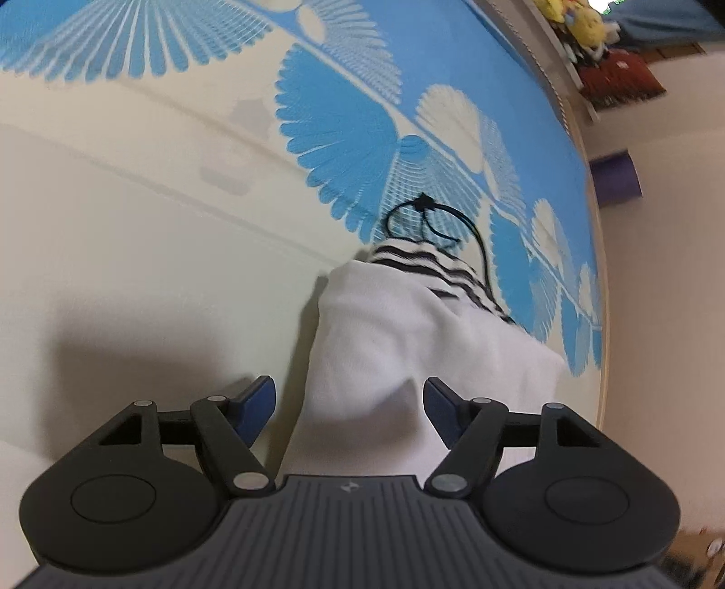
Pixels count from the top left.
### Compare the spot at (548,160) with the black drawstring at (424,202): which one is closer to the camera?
The black drawstring at (424,202).

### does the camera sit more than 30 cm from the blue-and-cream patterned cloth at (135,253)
no

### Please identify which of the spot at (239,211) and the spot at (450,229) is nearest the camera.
The nearer one is the spot at (239,211).

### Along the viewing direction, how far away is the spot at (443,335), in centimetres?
About 17.7 cm.

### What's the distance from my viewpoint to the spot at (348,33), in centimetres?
Looks like 27.0 cm.

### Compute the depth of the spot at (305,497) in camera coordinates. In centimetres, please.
Looks like 5.6 cm.

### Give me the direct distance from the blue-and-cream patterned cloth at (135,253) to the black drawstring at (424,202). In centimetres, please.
The distance is about 24.5 cm.

